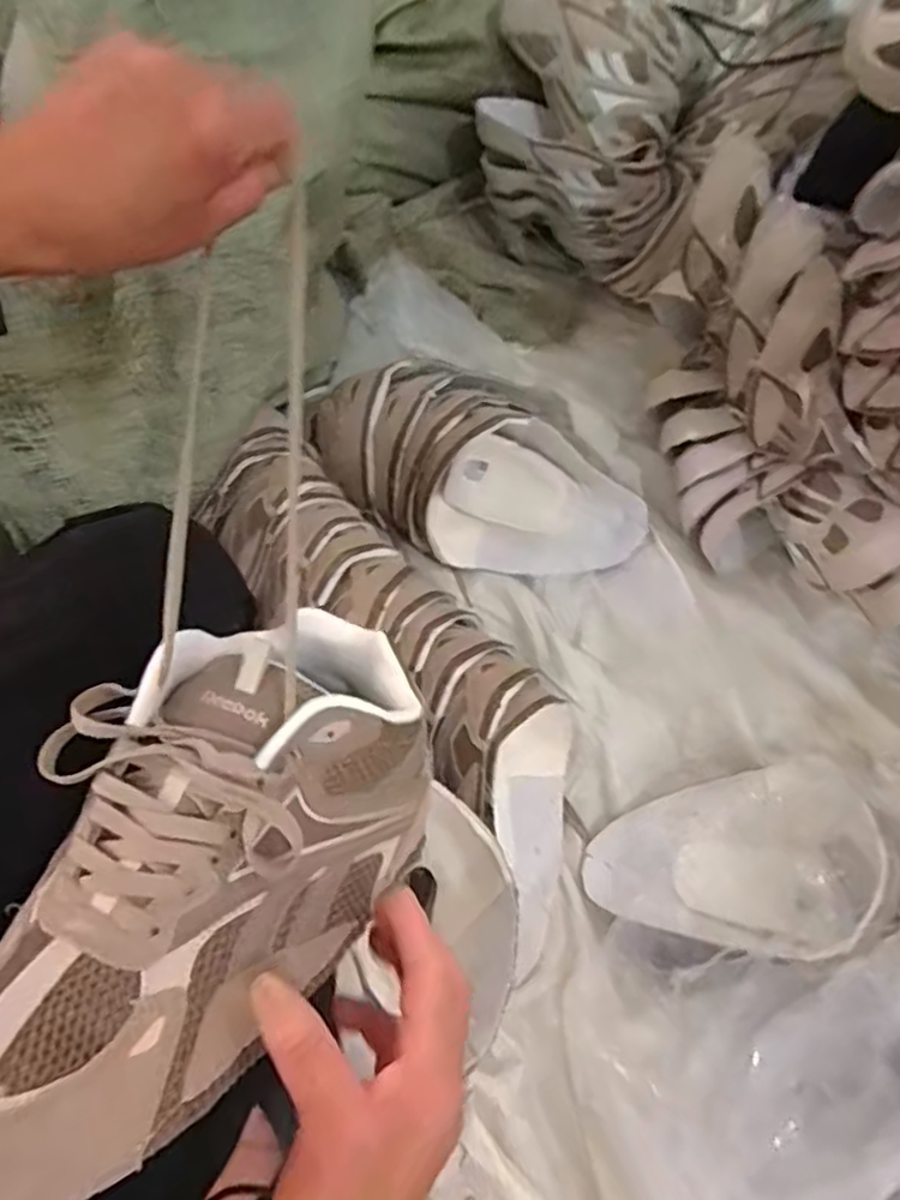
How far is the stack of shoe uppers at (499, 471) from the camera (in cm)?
72.6
